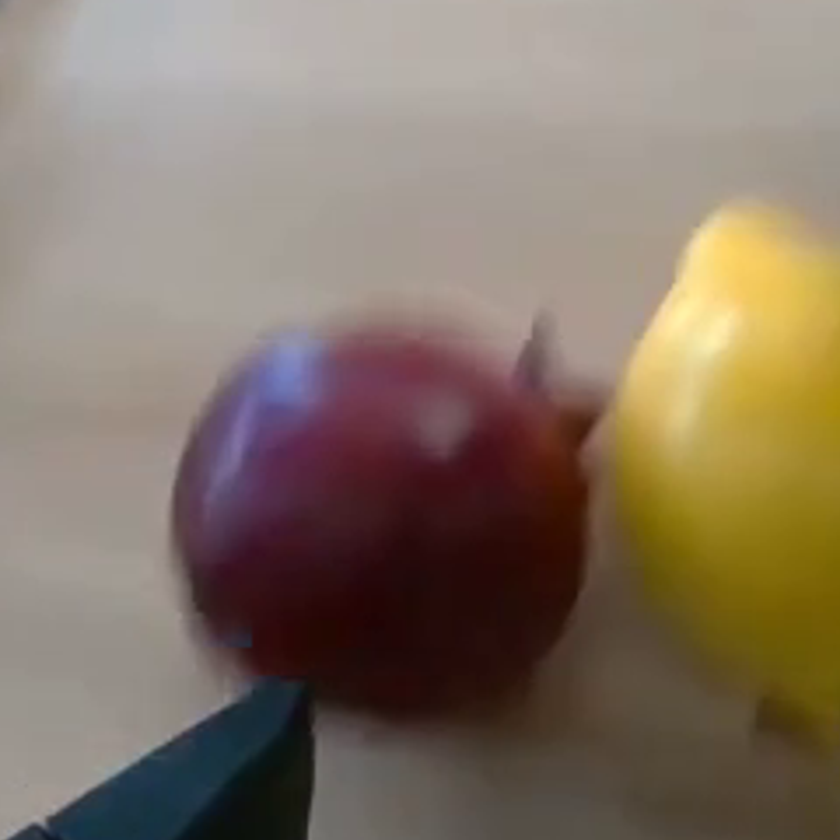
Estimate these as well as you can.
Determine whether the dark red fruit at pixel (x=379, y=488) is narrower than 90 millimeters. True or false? True
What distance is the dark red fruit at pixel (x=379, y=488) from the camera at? 118 millimeters
